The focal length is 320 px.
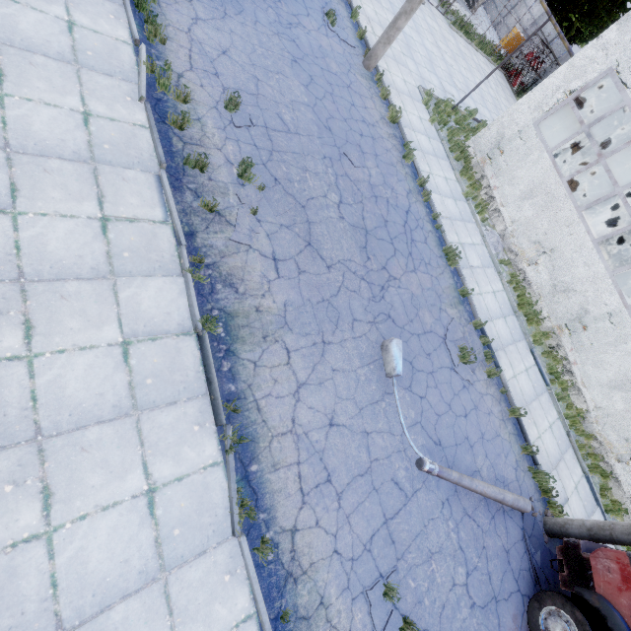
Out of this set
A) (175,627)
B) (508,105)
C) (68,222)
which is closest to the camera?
(175,627)

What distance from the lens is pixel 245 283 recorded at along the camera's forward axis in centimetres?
591

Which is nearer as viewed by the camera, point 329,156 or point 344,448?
point 344,448

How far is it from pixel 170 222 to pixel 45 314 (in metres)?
2.32

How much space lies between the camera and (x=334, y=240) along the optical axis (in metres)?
7.74

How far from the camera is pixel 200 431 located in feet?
15.3

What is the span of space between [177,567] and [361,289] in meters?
6.05

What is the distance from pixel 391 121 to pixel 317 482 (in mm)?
12115

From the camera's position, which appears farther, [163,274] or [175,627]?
[163,274]

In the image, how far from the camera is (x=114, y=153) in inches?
209

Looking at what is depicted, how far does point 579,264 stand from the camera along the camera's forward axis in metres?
12.0

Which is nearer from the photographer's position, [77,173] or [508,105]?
[77,173]

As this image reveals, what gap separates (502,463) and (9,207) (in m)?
11.6

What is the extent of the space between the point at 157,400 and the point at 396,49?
58.4 ft

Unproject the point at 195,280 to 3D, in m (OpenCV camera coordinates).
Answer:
(-1.95, -0.57, 5.13)

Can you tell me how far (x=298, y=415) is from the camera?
5637 mm

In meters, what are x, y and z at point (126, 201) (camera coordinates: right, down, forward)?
(-3.06, -1.85, 5.12)

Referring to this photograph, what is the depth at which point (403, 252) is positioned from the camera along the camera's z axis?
365 inches

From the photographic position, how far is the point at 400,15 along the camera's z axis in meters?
10.5

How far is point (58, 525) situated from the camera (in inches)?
139

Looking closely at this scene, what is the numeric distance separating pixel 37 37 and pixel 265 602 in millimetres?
9488

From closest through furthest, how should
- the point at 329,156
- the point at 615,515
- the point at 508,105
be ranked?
the point at 329,156 < the point at 615,515 < the point at 508,105

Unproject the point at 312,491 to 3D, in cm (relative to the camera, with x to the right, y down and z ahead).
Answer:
(-6, 297, 532)
